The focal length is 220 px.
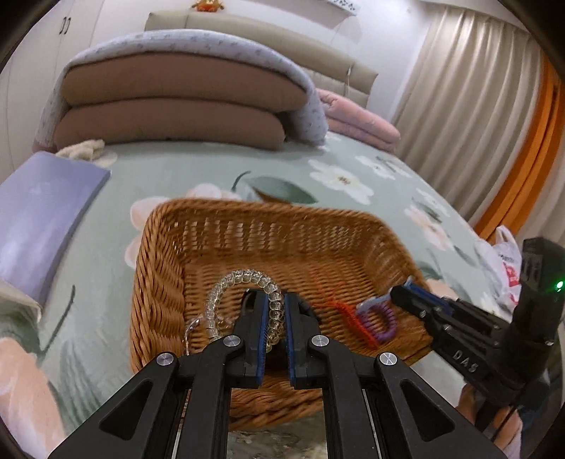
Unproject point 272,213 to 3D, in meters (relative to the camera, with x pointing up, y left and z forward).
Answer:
(0.030, 0.005, 0.225)

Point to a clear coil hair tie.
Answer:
(244, 279)

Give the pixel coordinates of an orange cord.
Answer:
[353,318]

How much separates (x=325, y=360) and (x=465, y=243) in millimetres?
882

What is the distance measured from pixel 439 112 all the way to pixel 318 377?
7.180 feet

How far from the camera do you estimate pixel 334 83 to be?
1.381 metres

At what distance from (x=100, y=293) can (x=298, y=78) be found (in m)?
0.605

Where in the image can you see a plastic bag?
(509, 261)

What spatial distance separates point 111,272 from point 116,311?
48 millimetres

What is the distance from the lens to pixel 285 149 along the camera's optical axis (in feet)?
1.927

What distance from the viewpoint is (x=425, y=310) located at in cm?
13.4

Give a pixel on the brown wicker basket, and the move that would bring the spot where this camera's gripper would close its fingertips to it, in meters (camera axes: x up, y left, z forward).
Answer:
(155, 282), offset (0.006, 0.085, 0.003)

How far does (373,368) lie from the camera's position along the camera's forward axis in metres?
0.064

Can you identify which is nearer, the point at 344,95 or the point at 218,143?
the point at 218,143

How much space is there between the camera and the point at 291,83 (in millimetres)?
460

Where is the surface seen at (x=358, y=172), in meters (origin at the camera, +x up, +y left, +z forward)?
(0.228, -0.267, 0.659)

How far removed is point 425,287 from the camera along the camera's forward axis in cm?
21.2

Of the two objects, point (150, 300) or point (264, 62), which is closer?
point (150, 300)

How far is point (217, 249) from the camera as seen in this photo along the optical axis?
0.727 feet

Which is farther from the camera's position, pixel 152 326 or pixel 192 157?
pixel 192 157

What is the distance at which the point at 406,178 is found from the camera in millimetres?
931
